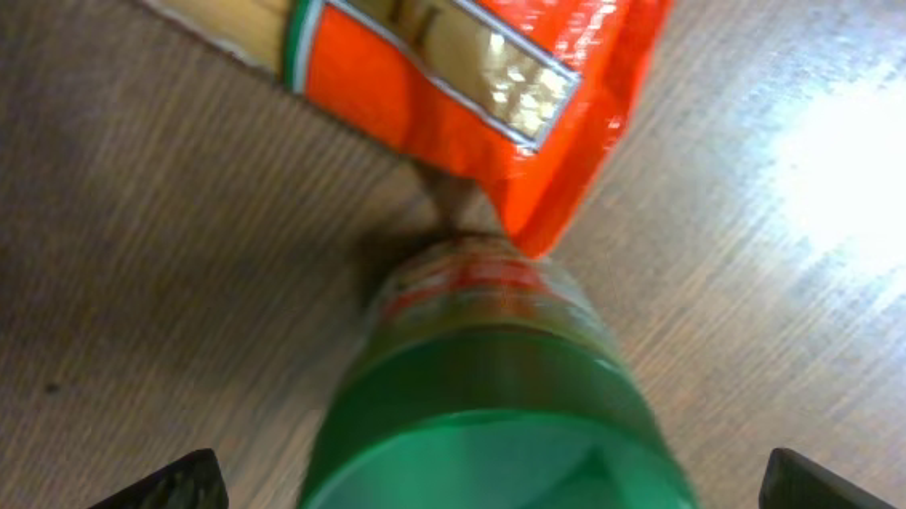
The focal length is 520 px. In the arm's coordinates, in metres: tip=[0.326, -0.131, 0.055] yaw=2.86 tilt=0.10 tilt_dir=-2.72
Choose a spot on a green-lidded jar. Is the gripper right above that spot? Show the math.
Green-lidded jar: at (495, 471)
Spot straight below the gripper: (495, 477)
Gap right in the image ≈ -0.002 m
Gap up in the image ≈ 0.018 m
Image right, in the arm's axes = (cos(yaw), sin(yaw)) = (cos(2.86), sin(2.86)) = (-0.961, 0.278)
Image up, in the arm's axes = (-sin(yaw), cos(yaw)) = (-0.278, -0.961)
Move = gap right × image right + gap up × image up = -0.002 × (-0.961, 0.278) + 0.018 × (-0.278, -0.961) = (-0.003, -0.018) m
Goal = tip + move = (0.326, -0.131) + (-0.003, -0.018) = (0.323, -0.149) m
Distance to move = √((-0.003)² + (-0.018)²) = 0.018 m
Lined up (within 0.02 m)? 0.018 < 0.02, so yes
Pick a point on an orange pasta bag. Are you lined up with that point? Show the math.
Orange pasta bag: at (489, 82)
Spot straight below the gripper: (495, 477)
Gap right in the image ≈ 0.000 m
Gap up in the image ≈ 0.068 m
Image right, in the arm's axes = (cos(yaw), sin(yaw)) = (cos(2.86), sin(2.86)) = (-0.961, 0.278)
Image up, in the arm's axes = (-sin(yaw), cos(yaw)) = (-0.278, -0.961)
Move = gap right × image right + gap up × image up = 0.000 × (-0.961, 0.278) + 0.068 × (-0.278, -0.961) = (-0.019, -0.065) m
Goal = tip + move = (0.326, -0.131) + (-0.019, -0.065) = (0.307, -0.196) m
Distance to move = √((-0.019)² + (-0.065)²) = 0.068 m
Lined up (within 0.02 m)? 0.068 ≥ 0.02, so no
